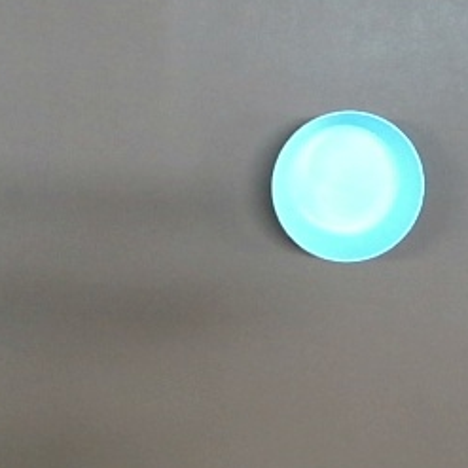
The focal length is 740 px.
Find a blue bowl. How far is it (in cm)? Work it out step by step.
Position in the image: (349, 186)
Edge pixels: (270, 186), (425, 186)
Span in pixels = 425 - 270 = 155 px
Real span ≈ 12.4 cm
Distance = focal length × real span / span in pixels = 740 × 12.4 / 155 = 59.2 cm
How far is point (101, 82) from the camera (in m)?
0.600
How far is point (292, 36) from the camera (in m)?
0.594
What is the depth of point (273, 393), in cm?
65.1
